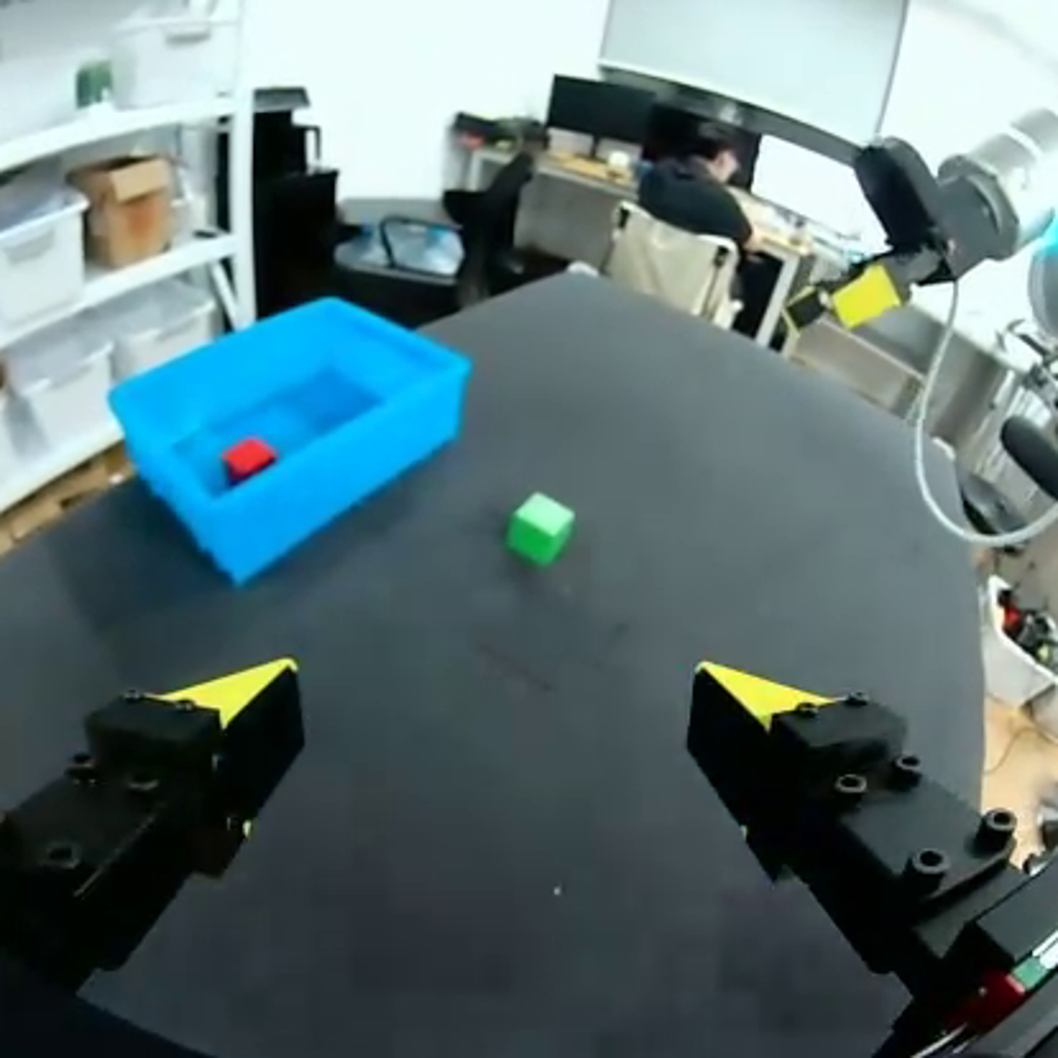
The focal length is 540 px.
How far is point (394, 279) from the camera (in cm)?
120.6
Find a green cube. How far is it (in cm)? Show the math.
Location: (537, 535)
Opposite edges: (523, 556), (556, 501)
Span in the image = √((556 - 523)² + (556 - 501)²) = 64 px
Actual span ≈ 4.2 cm
Distance = focal length · actual span / span in the image = 540 · 4.2 / 64 = 35.4 cm
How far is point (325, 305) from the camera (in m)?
0.45
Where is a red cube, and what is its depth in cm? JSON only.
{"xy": [249, 458], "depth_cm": 34.2}
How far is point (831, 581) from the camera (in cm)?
37.7
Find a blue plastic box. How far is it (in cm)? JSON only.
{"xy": [351, 394], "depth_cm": 46.7}
